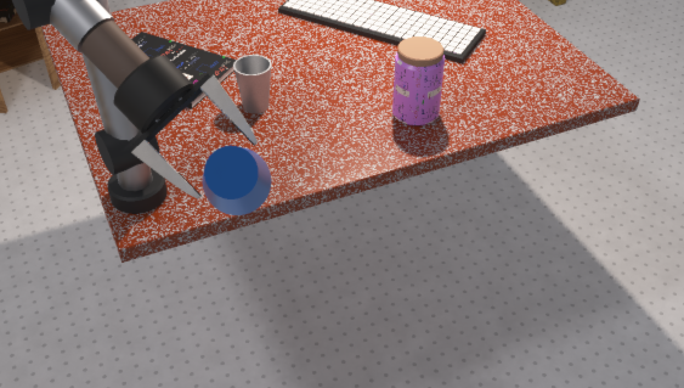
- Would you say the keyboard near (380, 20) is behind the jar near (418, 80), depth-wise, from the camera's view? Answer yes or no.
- yes
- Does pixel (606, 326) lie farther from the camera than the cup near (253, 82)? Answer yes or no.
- yes
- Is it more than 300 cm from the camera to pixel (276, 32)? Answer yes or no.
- no
